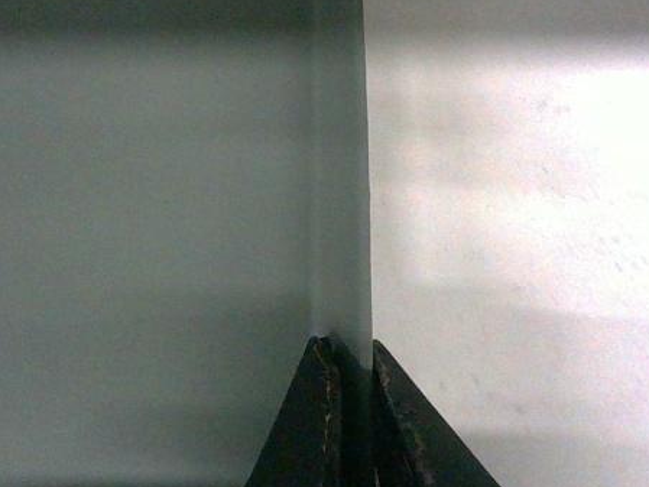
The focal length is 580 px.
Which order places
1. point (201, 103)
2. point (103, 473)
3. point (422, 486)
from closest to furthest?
point (422, 486) → point (103, 473) → point (201, 103)

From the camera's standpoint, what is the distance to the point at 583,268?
4.96 inches

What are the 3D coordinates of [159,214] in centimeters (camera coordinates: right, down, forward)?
(-3.3, -0.6, 11.5)

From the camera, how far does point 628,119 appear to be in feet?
0.455

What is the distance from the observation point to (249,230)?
0.373 feet

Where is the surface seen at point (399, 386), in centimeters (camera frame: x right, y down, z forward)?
(1.1, 2.1, 8.7)

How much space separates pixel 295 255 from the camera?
0.113m

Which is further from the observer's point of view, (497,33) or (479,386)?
(497,33)

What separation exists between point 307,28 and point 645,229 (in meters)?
0.085

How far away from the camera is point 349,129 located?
0.123 m

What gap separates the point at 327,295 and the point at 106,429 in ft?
0.154

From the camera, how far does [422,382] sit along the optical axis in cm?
11.6

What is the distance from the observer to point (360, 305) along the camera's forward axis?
0.372ft

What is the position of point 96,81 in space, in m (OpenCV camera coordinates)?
(-0.050, -0.035, 0.123)

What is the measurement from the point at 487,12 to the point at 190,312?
0.103 m

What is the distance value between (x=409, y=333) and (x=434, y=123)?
0.157 ft

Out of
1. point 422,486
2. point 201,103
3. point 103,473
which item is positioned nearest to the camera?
point 422,486

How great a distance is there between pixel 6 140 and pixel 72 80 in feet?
0.063

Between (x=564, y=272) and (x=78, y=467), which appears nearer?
(x=78, y=467)

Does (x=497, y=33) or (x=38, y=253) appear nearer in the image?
(x=38, y=253)

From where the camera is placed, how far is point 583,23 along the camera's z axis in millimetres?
146

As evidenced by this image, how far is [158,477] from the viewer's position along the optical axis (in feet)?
0.332
